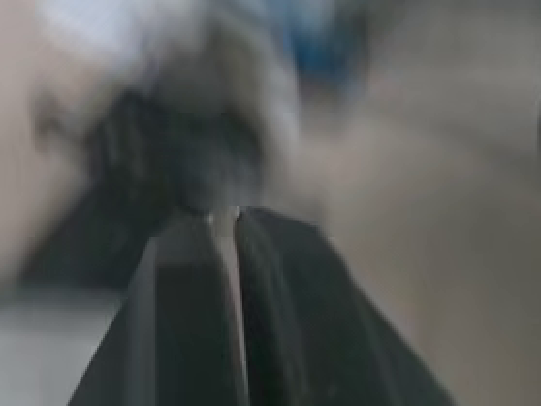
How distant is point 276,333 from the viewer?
0.07m

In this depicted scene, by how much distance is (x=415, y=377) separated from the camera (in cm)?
6.9

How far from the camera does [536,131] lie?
349 millimetres

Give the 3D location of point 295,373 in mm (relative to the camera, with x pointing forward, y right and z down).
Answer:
(65, 2, 14)

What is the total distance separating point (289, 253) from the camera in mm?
79

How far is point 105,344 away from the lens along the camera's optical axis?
0.07 meters

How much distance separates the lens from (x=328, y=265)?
0.08 m

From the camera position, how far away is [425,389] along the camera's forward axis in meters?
0.07

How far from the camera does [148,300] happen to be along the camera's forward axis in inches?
2.84

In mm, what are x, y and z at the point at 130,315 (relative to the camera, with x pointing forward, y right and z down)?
(71, -13, 11)

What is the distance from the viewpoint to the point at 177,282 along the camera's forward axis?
74 millimetres

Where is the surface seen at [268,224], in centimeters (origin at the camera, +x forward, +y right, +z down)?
(8.4, 0.0, 0.2)
